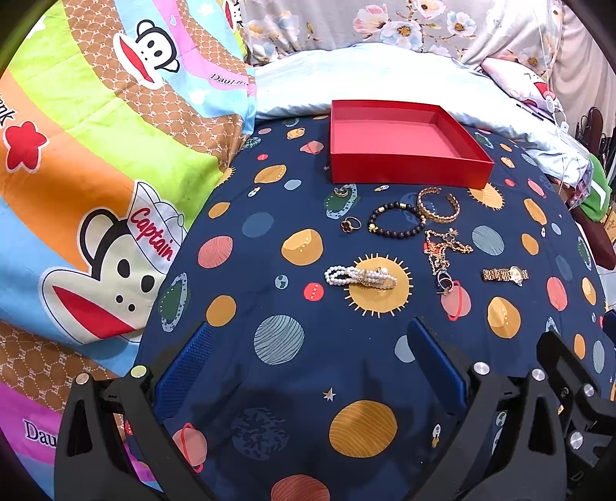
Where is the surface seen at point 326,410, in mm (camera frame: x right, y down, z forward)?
(15, 131, 161)

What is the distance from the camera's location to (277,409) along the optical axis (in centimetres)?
16.5

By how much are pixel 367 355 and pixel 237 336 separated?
120 mm

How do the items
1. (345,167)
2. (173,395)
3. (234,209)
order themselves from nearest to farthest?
(173,395)
(345,167)
(234,209)

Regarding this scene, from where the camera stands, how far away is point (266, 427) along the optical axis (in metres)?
0.155

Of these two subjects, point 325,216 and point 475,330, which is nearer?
point 475,330

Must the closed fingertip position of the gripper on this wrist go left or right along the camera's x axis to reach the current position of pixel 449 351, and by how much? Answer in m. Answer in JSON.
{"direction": "right", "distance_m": 0.057}

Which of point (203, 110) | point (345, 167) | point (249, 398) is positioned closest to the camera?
point (249, 398)

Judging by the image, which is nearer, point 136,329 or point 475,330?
point 475,330

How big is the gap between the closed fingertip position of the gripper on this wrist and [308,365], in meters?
0.085

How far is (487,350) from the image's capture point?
0.537ft

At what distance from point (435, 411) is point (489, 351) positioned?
3.11 inches

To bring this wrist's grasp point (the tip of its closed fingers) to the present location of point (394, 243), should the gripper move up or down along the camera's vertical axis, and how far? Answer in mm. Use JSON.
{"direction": "up", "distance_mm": 42}

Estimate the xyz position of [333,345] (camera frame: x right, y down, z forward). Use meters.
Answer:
(0.022, 0.083, 0.195)

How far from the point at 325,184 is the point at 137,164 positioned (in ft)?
0.863

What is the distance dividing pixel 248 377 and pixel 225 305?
0.257 ft

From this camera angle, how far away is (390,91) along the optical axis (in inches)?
18.87

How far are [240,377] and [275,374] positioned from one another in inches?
1.30

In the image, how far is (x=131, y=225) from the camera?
23.3 cm

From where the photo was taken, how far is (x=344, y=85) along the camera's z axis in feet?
1.700

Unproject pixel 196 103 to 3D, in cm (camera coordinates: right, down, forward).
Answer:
(-25.2, -33.3, 41.9)

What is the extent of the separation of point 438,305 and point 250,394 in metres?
0.193

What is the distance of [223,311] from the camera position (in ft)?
0.739

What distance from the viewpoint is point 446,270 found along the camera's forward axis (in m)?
0.222

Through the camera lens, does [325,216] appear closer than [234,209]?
Yes

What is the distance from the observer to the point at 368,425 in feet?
0.486

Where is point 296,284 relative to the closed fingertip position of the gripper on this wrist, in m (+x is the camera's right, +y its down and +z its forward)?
(-0.011, 0.000, 0.106)
